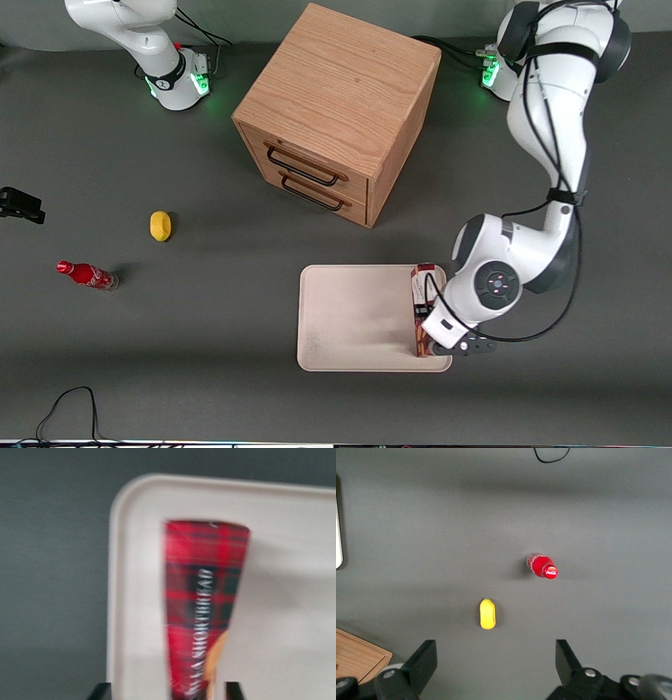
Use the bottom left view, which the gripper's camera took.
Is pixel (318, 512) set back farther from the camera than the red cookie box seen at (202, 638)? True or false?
True
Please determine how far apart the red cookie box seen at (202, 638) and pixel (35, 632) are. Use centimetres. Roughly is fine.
16 centimetres or so.
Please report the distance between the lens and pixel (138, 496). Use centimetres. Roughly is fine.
I'd say 25 centimetres.
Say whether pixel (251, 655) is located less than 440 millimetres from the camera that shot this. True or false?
True
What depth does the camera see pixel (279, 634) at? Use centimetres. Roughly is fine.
I'd say 26 centimetres.
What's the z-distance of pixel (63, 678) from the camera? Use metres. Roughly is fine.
It's 0.26 metres away.
